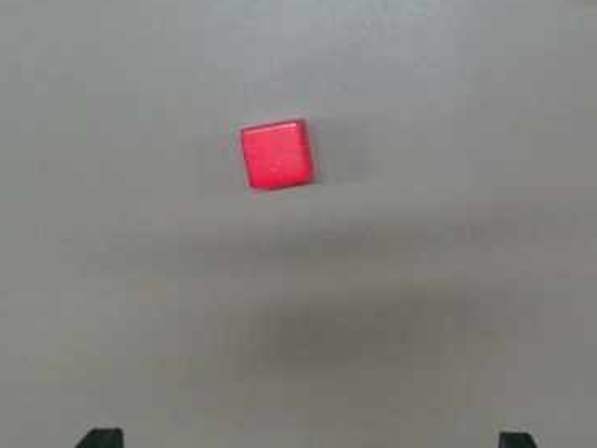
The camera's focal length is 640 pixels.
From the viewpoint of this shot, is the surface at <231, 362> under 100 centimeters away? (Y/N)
Y.
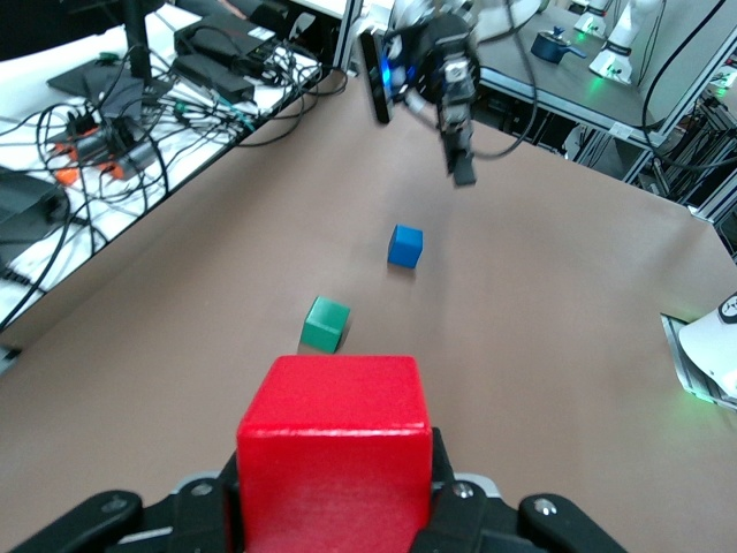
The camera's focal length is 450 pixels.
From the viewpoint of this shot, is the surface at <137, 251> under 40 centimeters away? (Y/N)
N.
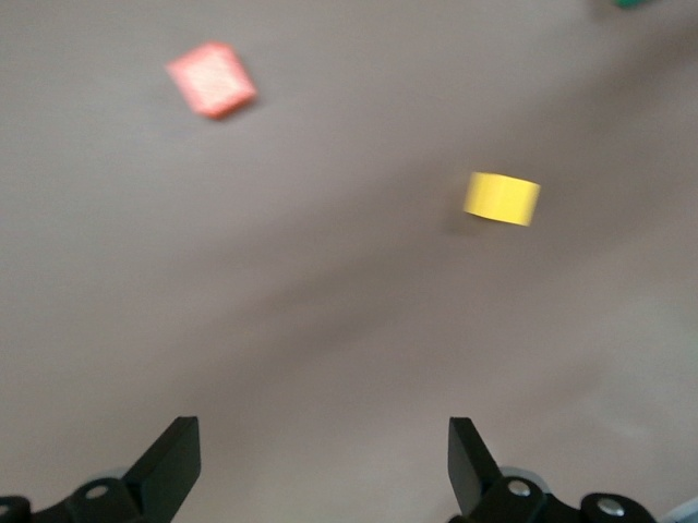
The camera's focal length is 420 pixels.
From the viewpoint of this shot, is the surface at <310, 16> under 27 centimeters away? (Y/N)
N.
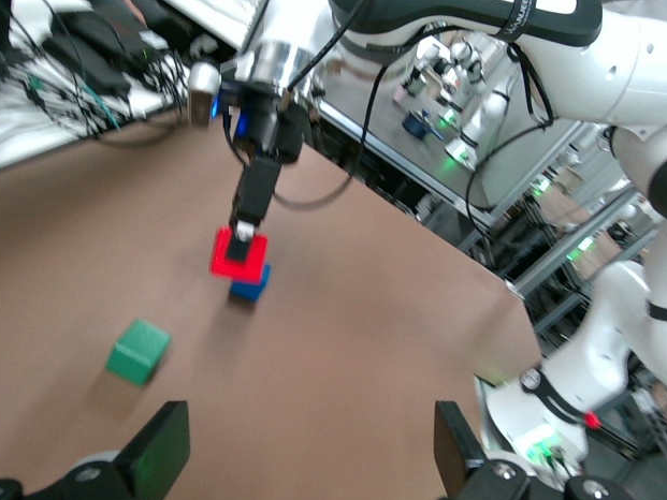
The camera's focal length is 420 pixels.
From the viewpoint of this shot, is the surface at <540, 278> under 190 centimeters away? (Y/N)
Y.
